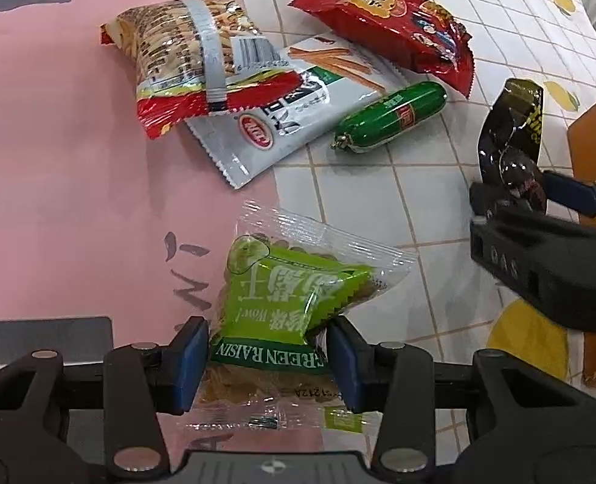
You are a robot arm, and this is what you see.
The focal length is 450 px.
the point at (8, 33) depth: 21 centimetres
the point at (253, 369) depth: 14 centimetres
depth reading for the point at (175, 217): 21 centimetres
the point at (65, 246) depth: 19 centimetres
nearest to cam (the point at (299, 279)|the point at (494, 2)): the point at (299, 279)
range to the point at (548, 236): 17 centimetres
